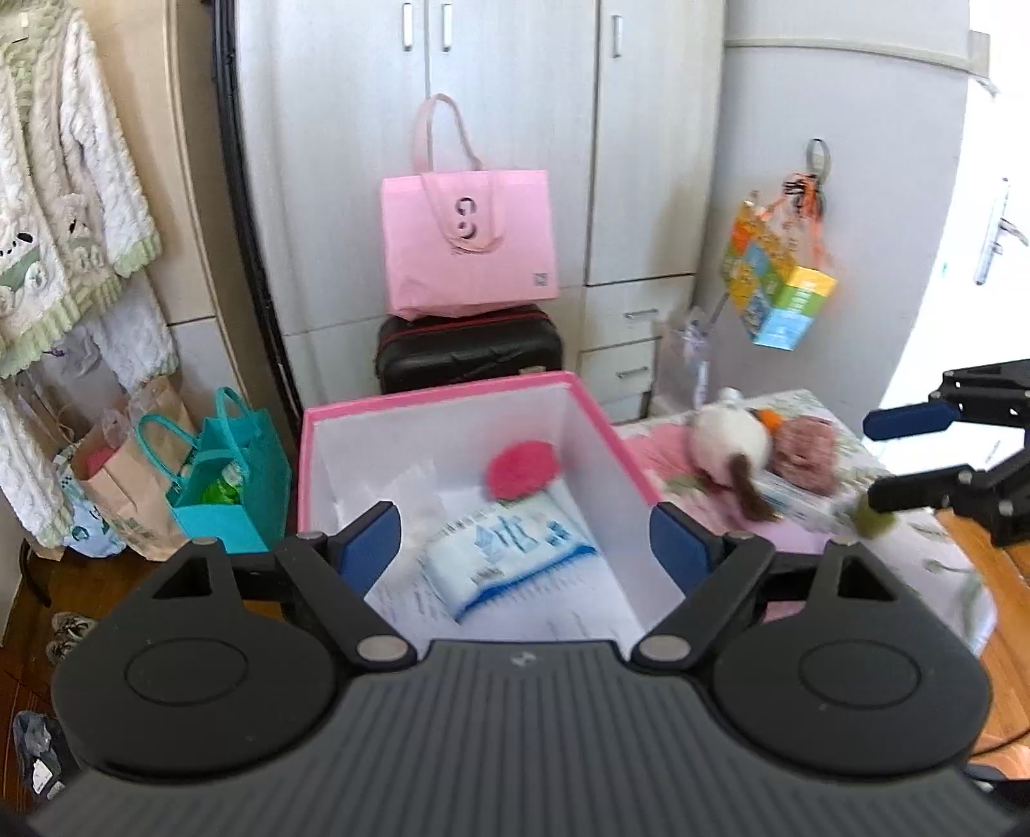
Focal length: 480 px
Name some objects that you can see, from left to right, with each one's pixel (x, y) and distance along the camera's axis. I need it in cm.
1. brown paper bag: [129, 492]; 70.5 cm
2. colorful gift bag: [240, 434]; 91.6 cm
3. white pink storage box: [347, 447]; 34.3 cm
4. black suitcase: [430, 351]; 85.5 cm
5. blue white wipes package: [477, 556]; 33.1 cm
6. pink tote bag: [479, 240]; 84.5 cm
7. white wardrobe: [617, 100]; 87.2 cm
8. white plush toy: [729, 444]; 38.6 cm
9. colorful gift bag: [771, 276]; 81.5 cm
10. pink plush toy: [803, 454]; 37.6 cm

